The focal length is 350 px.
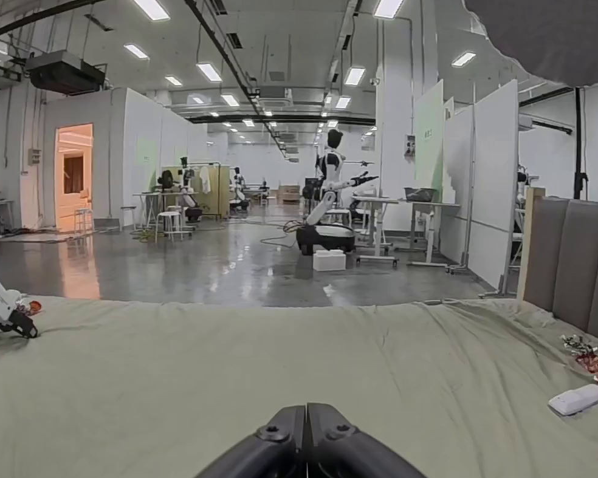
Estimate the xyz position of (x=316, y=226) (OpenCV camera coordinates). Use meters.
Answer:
(0.203, -0.144, 4.063)

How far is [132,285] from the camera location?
302.0cm

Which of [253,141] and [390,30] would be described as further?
[253,141]

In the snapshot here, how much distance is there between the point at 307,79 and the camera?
7.688 m

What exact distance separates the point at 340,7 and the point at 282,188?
12.774 feet

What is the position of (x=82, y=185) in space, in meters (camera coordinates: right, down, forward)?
(-4.621, -1.191, 6.459)

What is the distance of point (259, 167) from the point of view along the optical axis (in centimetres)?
727.6

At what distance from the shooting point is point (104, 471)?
1.074ft

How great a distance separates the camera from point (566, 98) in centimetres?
613.2

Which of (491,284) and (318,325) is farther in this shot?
(491,284)

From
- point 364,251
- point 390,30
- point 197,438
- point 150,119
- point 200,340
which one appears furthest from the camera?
point 150,119

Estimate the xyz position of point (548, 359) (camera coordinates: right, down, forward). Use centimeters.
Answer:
(53.4, 25.3, 58.2)

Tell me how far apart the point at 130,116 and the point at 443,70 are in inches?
258.19

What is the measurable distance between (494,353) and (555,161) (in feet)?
28.863

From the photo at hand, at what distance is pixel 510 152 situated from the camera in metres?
2.315

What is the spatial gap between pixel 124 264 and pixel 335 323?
3.602 m

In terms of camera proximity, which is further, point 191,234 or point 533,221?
point 191,234

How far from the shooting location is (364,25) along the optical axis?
592.0cm

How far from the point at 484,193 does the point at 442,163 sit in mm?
797

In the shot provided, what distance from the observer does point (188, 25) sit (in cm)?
587.0

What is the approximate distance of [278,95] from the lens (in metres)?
7.434

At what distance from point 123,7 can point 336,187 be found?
547.5cm

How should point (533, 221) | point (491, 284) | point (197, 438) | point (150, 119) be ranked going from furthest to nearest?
point (150, 119) > point (491, 284) > point (533, 221) > point (197, 438)
